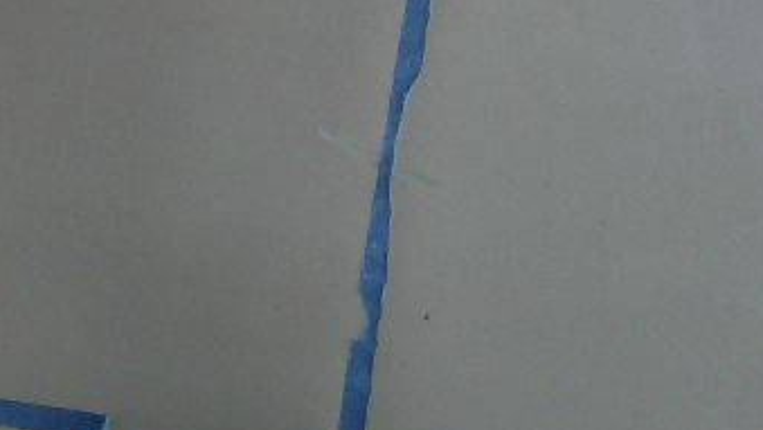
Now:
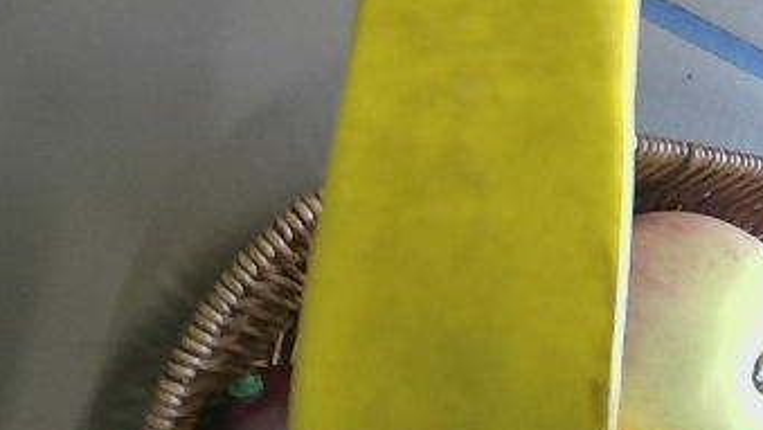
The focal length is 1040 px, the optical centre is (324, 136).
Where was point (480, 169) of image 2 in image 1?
out of view
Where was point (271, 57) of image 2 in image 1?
out of view
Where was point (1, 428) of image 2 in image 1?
out of view
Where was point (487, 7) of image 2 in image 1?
out of view
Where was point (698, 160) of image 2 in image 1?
out of view
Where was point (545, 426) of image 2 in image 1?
out of view
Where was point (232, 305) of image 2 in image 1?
out of view
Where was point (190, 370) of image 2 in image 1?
out of view
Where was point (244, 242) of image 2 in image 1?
out of view
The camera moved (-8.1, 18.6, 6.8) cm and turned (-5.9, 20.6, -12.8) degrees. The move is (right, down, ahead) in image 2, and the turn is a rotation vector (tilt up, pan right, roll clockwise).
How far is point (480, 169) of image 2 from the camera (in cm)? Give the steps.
Same point in image 1: out of view, so can't triangulate
Depth ≈ 11.2 cm
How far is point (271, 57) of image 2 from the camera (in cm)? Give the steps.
Same point in image 1: out of view, so can't triangulate
Depth ≈ 32.8 cm
